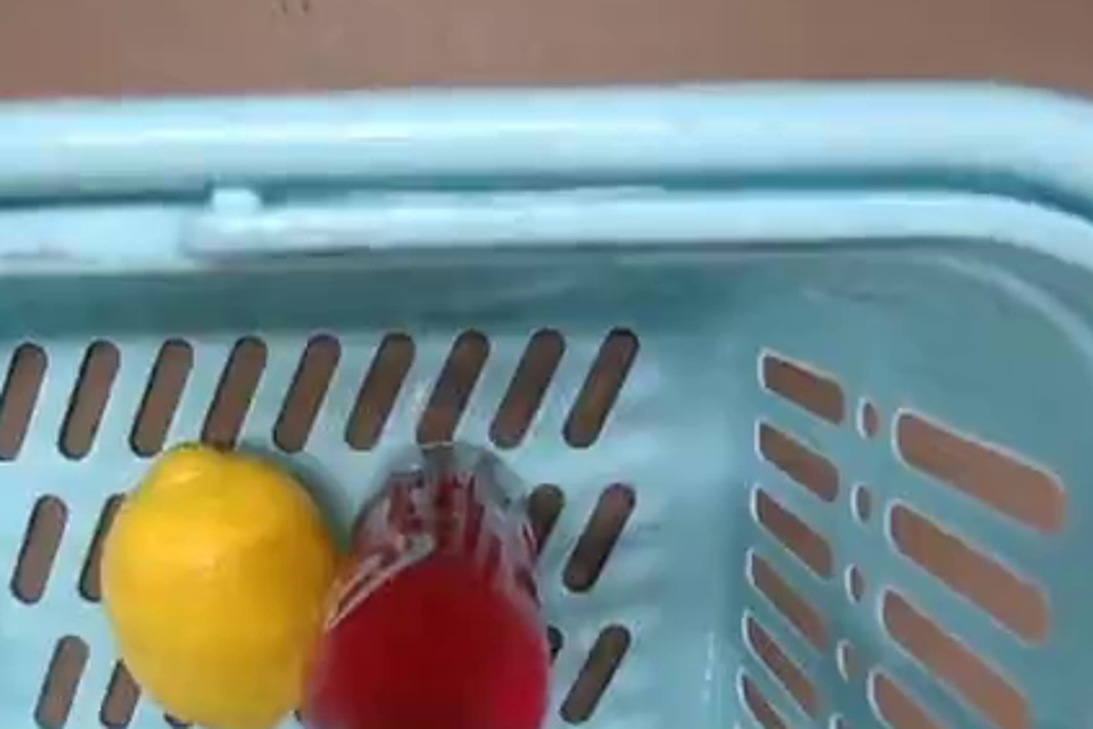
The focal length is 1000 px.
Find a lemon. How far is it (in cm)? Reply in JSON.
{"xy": [215, 590], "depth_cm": 25.8}
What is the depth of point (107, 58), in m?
0.272
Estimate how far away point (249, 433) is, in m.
0.301
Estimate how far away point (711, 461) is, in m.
0.300
